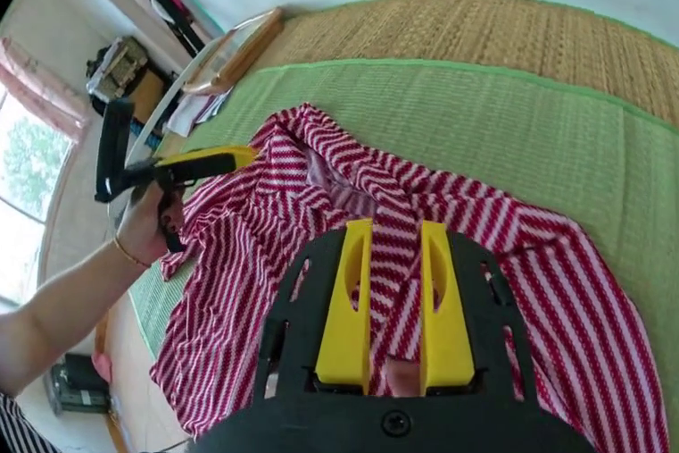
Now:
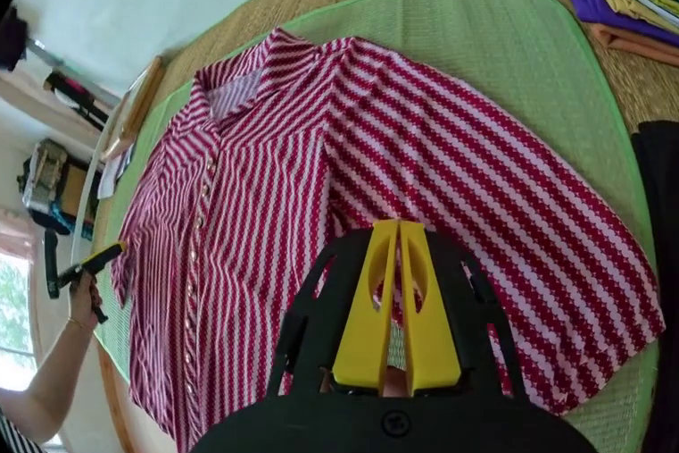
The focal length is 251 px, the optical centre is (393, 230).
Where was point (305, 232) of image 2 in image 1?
hidden
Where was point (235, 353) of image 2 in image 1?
hidden
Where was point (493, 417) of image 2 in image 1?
on the gripper
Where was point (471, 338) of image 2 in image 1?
on the gripper
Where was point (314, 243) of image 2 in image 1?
hidden
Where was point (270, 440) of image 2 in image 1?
on the gripper
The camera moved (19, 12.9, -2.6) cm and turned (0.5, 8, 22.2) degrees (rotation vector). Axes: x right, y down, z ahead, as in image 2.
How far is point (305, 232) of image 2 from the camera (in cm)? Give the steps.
Same point in image 1: hidden, so can't triangulate
Depth: about 23.2 cm
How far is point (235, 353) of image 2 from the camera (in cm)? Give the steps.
Same point in image 1: hidden, so can't triangulate
Depth: about 24.7 cm
